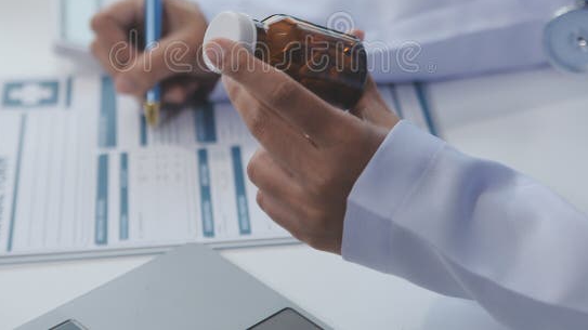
Say the depth of the clipboard. Round it.

That's 86 centimeters.

In this picture, how far from the camera is the spot at pixel 196,5? Round it.

About 97 centimeters.

How far away from the viewer does the amber pill bottle sit? Round it.

Looks like 77 centimeters.

Tell me the distance between the amber pill bottle at pixel 299,53 and the clipboard at pixel 94,174. Round it.

Just about 16 centimeters.

Depth estimate for the spot at pixel 9,58, please. Round it.

Its depth is about 97 centimeters.

Are the camera and the spot at pixel 350,173 separated by more than 100 centimeters?

no

Checking: how far is the spot at pixel 183,35 from my camera right now? Round it.

Roughly 93 centimeters from the viewpoint.

